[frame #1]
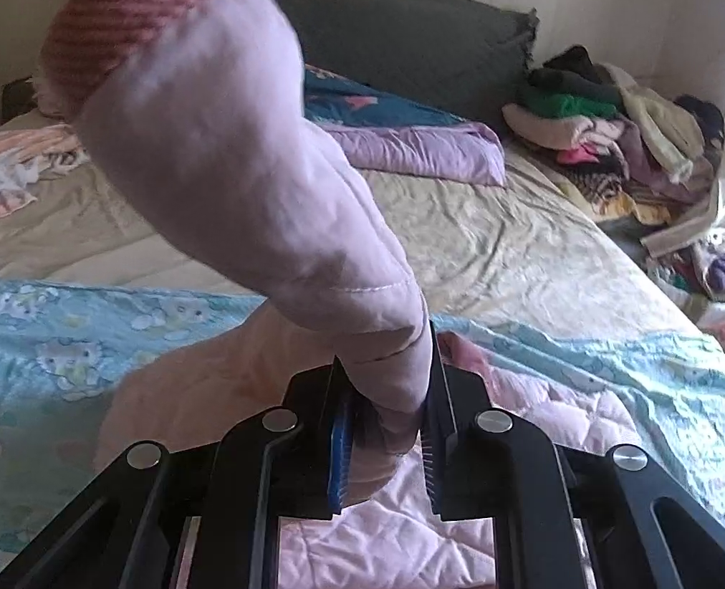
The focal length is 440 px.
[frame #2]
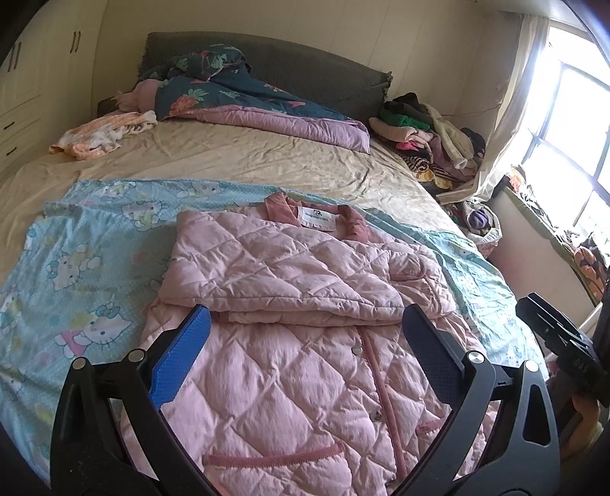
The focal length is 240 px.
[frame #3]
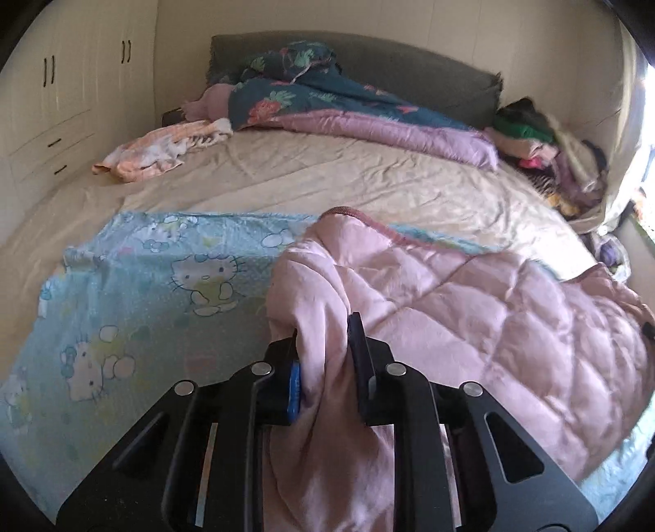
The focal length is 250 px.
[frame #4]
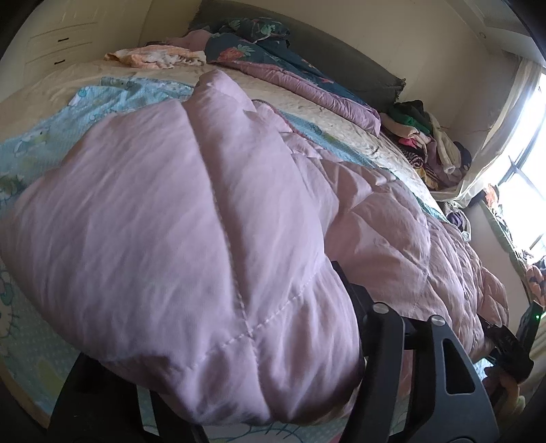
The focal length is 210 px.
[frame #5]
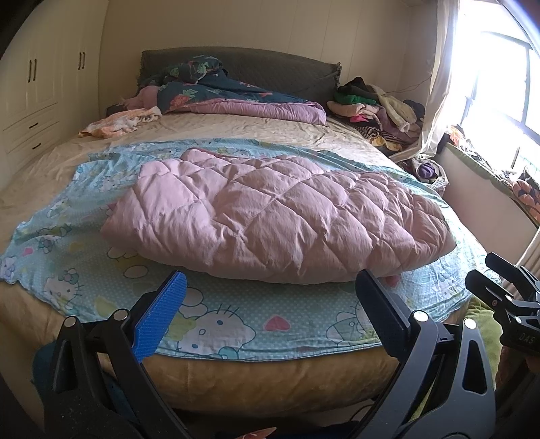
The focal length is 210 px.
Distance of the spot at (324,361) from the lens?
0.20 m
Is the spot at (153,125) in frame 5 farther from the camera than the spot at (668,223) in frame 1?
nope
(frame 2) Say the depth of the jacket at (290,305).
0.27 m
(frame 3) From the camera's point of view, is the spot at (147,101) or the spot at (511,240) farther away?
the spot at (147,101)
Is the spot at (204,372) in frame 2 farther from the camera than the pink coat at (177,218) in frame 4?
yep
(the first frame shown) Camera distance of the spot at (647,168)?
1.45 m
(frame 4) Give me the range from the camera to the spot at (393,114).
1.57 m
